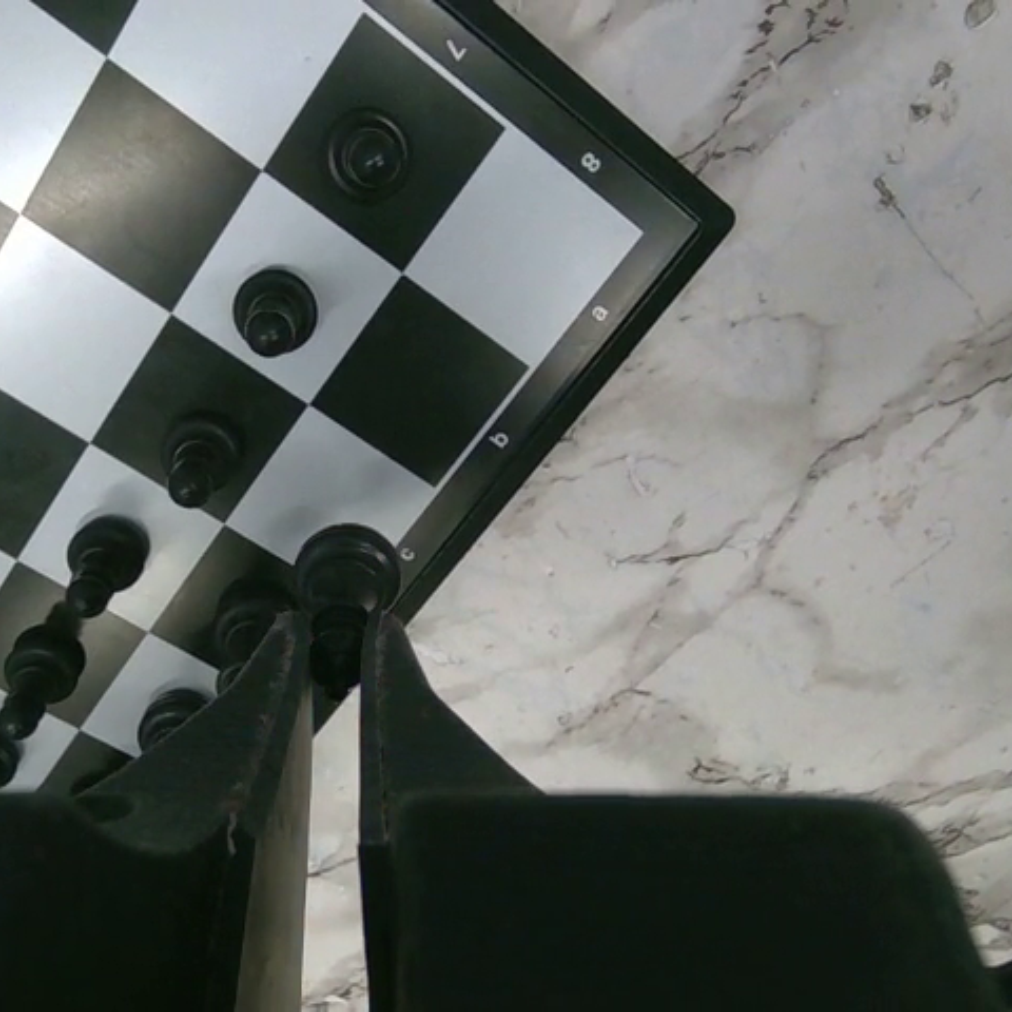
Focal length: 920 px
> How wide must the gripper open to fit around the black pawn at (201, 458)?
1.5 centimeters.
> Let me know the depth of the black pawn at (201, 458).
17.8 centimeters.
